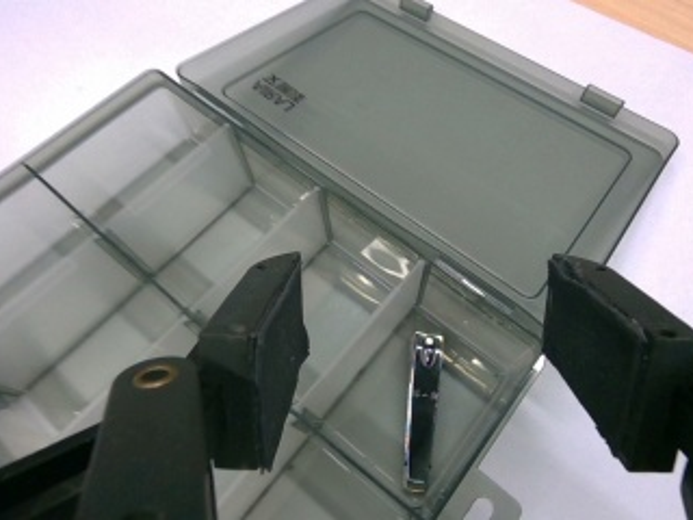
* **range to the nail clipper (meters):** 0.171
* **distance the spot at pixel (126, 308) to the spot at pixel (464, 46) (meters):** 0.212
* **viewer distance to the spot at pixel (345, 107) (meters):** 0.235
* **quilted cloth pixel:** no quilted cloth in this image
